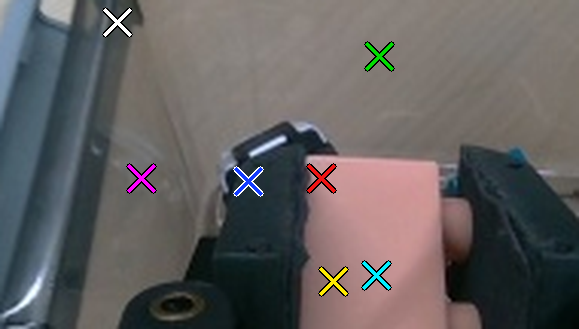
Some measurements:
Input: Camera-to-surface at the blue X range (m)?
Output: Approximately 0.10 metres.
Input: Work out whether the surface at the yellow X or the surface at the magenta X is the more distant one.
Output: The surface at the magenta X.
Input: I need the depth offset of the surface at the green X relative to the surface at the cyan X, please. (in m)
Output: Approximately 0.15 metres.
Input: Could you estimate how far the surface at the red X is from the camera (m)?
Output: Approximately 0.11 metres.
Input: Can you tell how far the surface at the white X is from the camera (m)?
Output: Approximately 0.17 metres.
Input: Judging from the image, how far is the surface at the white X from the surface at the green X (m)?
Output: Approximately 0.10 metres.
